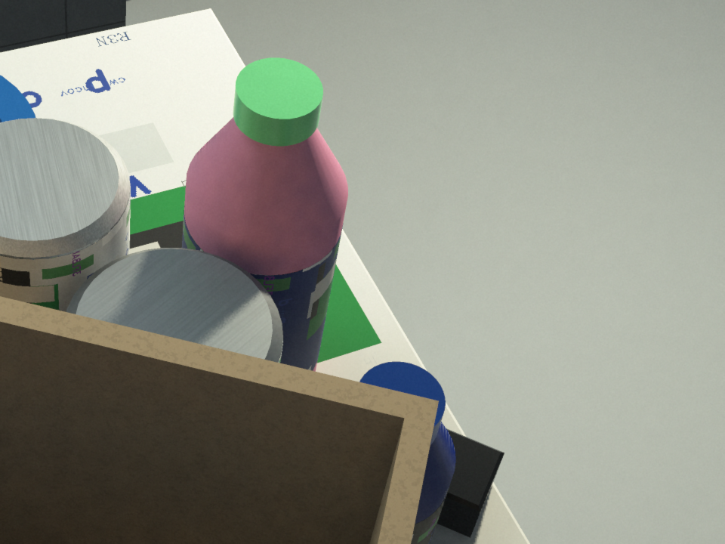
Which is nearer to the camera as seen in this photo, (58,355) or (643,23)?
(58,355)

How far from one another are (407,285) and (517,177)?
222mm

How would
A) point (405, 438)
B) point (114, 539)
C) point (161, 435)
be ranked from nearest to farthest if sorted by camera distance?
point (405, 438), point (161, 435), point (114, 539)

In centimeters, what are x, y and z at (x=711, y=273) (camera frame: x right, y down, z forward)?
(39.5, 0.2, 165.8)

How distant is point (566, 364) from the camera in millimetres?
1548

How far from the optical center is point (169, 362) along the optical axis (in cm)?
41.0

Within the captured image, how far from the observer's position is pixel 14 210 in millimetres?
499

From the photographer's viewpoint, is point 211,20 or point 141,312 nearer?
point 141,312

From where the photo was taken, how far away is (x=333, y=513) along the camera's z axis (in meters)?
0.45

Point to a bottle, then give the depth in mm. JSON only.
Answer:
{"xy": [273, 198], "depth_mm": 511}

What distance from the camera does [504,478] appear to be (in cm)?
144.7

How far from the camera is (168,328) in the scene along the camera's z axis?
491 millimetres

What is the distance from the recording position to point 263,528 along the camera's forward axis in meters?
0.47

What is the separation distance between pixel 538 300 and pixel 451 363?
138 mm

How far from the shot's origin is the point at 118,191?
51.1 cm

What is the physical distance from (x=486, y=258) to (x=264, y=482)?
1195 mm

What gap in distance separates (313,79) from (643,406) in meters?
1.09

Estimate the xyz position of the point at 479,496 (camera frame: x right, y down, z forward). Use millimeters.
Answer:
(45, 87, 568)
